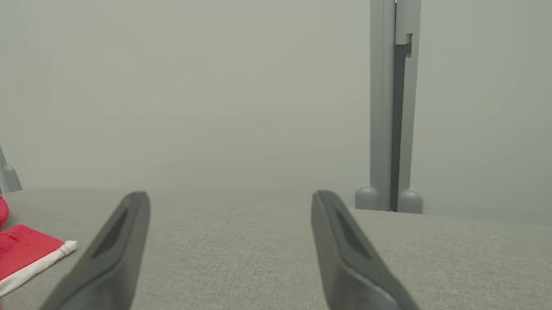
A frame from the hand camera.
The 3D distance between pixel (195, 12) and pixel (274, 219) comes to 46 centimeters.
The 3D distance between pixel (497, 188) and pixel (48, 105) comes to 93 centimeters.
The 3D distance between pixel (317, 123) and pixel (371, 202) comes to 17 centimeters.
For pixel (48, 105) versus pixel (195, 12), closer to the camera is pixel (195, 12).
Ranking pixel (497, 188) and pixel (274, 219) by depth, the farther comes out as pixel (497, 188).
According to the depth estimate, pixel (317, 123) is 72 centimeters from the camera.
